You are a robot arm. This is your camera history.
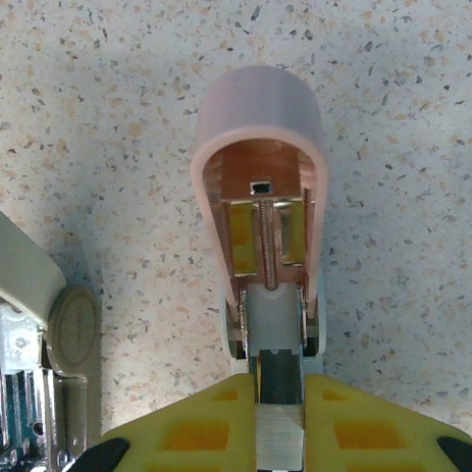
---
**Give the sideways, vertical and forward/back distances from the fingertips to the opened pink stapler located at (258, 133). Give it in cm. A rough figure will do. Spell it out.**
left zero centimetres; up six centimetres; back one centimetre

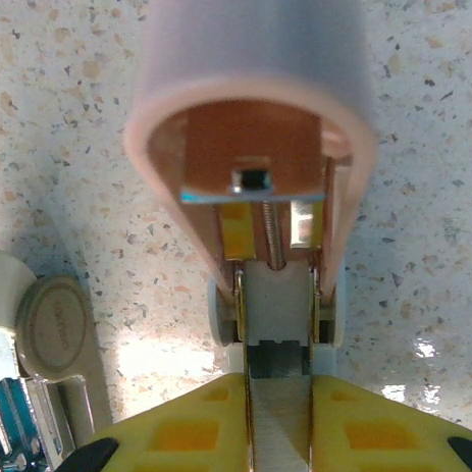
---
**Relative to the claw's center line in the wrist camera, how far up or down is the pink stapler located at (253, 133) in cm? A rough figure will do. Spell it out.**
up six centimetres

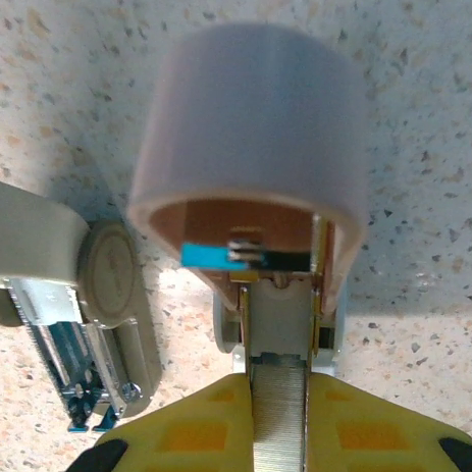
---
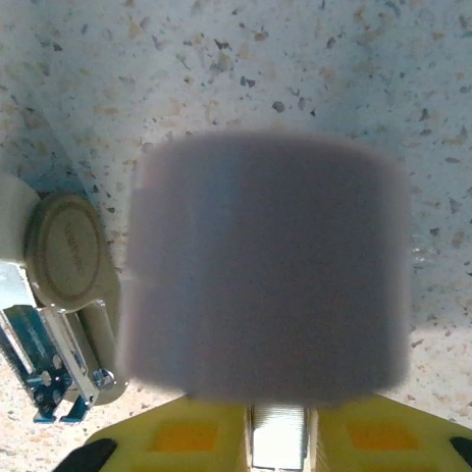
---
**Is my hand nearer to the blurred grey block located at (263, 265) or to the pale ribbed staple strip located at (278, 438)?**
the pale ribbed staple strip

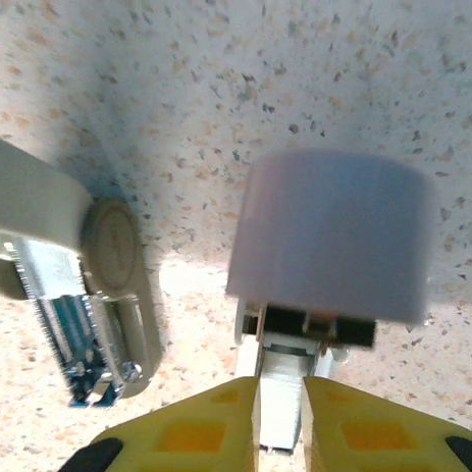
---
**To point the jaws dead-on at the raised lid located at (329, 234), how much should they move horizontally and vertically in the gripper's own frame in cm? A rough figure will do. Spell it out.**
right one centimetre; up four centimetres

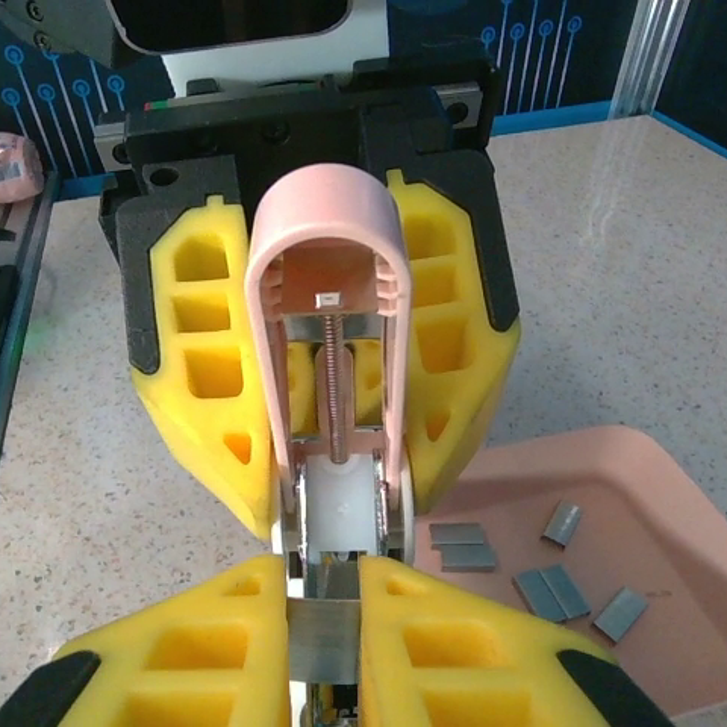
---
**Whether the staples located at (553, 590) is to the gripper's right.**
yes

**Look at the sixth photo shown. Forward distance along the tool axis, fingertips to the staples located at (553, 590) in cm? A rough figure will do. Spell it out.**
fourteen centimetres

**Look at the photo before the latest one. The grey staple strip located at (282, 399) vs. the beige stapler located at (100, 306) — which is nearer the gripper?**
the grey staple strip

